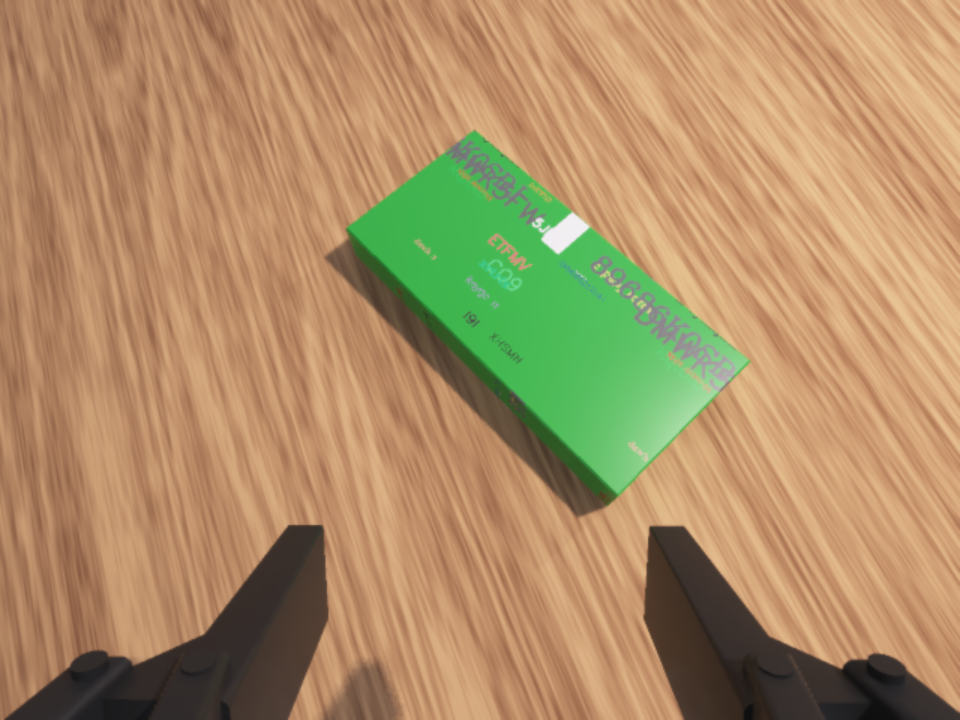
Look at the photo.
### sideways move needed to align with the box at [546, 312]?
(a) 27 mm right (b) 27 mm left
(a) 27 mm right

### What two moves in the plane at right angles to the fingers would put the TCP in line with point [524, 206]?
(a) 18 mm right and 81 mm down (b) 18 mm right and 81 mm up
(b) 18 mm right and 81 mm up

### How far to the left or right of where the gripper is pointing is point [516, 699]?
12 mm right

